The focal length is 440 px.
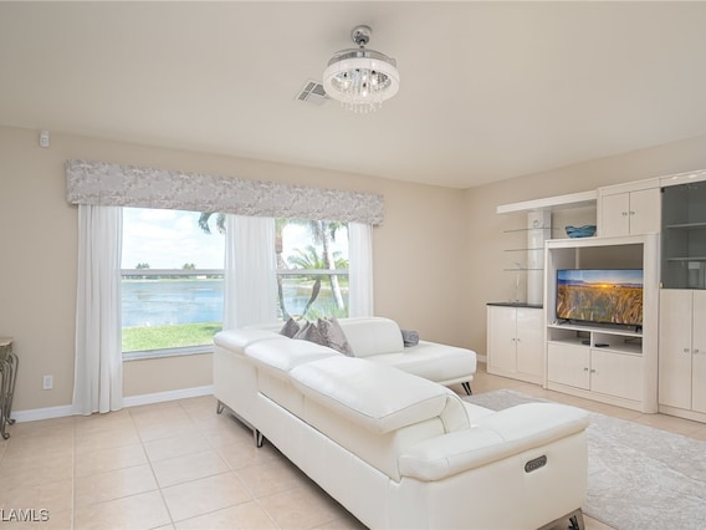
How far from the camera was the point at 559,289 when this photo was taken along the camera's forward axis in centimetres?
487

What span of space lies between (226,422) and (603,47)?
3889 mm

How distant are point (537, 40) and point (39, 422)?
4841mm

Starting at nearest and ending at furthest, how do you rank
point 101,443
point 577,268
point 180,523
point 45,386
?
point 180,523
point 101,443
point 45,386
point 577,268

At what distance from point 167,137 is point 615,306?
15.5 ft

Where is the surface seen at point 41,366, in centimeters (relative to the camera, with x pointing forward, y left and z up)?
(398, 279, -91)

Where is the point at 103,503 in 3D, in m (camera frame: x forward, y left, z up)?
(2.48, 1.40, -1.33)

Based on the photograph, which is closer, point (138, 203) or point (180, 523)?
point (180, 523)

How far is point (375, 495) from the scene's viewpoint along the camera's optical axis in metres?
1.86

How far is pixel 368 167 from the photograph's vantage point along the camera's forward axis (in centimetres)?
538

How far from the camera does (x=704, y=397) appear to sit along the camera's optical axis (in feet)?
12.2

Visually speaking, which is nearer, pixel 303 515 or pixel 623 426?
pixel 303 515

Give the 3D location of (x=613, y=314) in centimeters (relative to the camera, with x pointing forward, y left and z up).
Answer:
(438, -264, -50)

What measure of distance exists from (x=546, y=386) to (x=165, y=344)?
4.14m

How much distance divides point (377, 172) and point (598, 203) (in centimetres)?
257

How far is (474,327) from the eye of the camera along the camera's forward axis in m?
6.51

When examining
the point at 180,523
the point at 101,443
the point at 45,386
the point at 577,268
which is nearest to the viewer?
the point at 180,523

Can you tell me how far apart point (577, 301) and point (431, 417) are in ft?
11.6

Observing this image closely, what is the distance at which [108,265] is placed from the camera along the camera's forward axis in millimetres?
4206

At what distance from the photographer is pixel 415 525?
1.64 m

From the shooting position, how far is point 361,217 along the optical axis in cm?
564

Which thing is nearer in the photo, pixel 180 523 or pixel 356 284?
pixel 180 523

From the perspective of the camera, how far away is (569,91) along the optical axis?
3139mm
